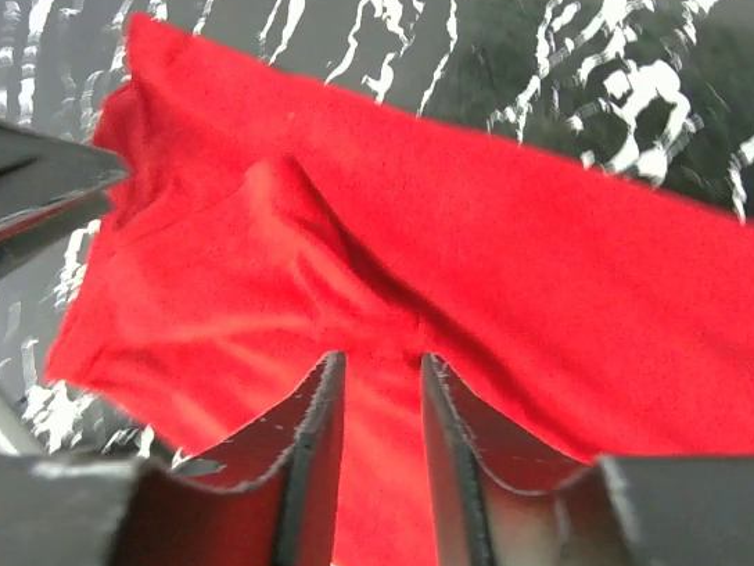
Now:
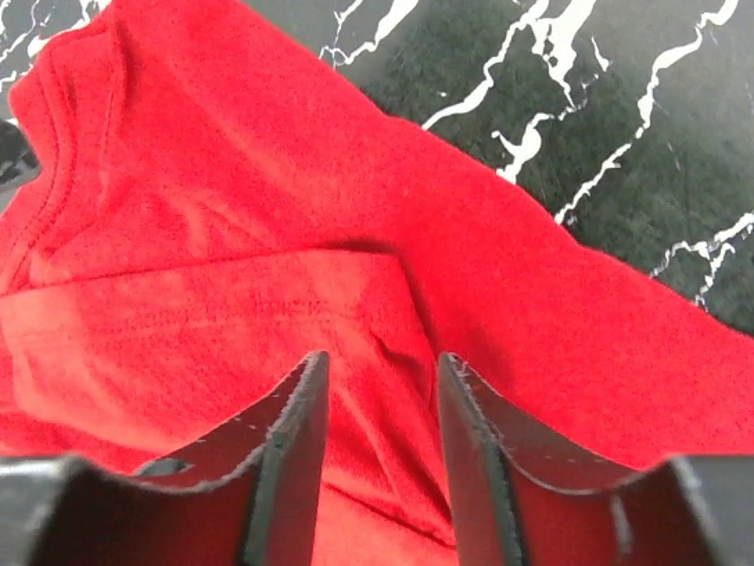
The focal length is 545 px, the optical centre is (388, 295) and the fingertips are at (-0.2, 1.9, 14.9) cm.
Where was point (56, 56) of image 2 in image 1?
[110, 106]
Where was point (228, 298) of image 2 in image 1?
[222, 231]
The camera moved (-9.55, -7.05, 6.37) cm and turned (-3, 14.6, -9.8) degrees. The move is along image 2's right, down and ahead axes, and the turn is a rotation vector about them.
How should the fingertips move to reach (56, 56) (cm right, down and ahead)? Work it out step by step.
Match in image 1: (110, 106)
Lens distortion: small
Without the rotation = (110, 106) rotated by (3, -14.6, 9.8) degrees = (-55, -33)
Shift in x = -55 − 56 = -111 px
Pixels from centre = -55 − 388 = -443 px
Depth = (focal length × move right − pixels from centre × move ahead) / shift = (545 × (-9.55) − (-443) × 6.37) / (-111) = (-5204.75 − (-2821.91)) / (-111) = -2382.84 / (-111) = 21.5 cm
Right of the camera ≈ -13.3 cm
Down from the camera ≈ -9.6 cm
Offset = (right, down, depth) − fingertips = (-13.3, -9.6, 21.5) − (-0.2, 1.9, 14.9) = (-13.1, -11.5, 6.6) cm
Would closing now pinch that exact spot? no
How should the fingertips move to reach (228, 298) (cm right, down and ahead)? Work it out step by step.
Match in image 1: (222, 231)
Lens distortion: small
Without the rotation = (222, 231) rotated by (3, -14.6, 9.8) degrees = (70, 149)
Shift in x = 70 − 228 = -158 px
Pixels from centre = 70 − 388 = -318 px
Depth = (focal length × move right − pixels from centre × move ahead) / shift = (545 × (-9.55) − (-318) × 6.37) / (-158) = (-5204.75 − (-2025.66)) / (-158) = -3179.09 / (-158) = 20.1 cm
Right of the camera = (x − centre x) × depth / focal length = (228 − 388) × 20.1 / 545 = -5.9 cm
Down from the camera = (y − centre y) × depth / focal length = (298 − 295) × 20.1 / 545 = 0.1 cm
Offset = (right, down, depth) − fingertips = (-5.9, 0.1, 20.1) − (-0.2, 1.9, 14.9) = (-5.7, -1.8, 5.2) cm
Would closing now pinch that exact spot? no
